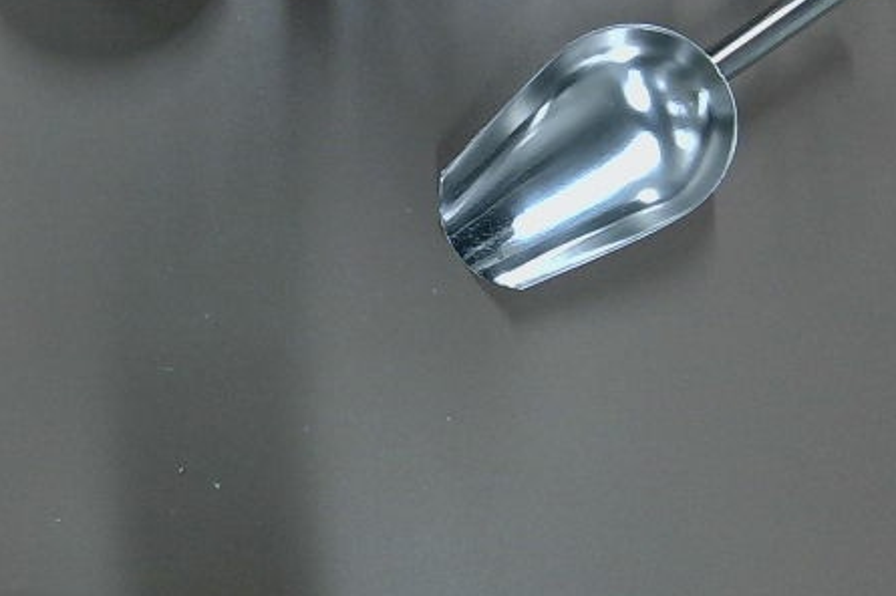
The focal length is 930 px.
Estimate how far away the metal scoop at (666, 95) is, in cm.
43.5
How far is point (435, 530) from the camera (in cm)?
45.0
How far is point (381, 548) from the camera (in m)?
0.450
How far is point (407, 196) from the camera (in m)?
0.474
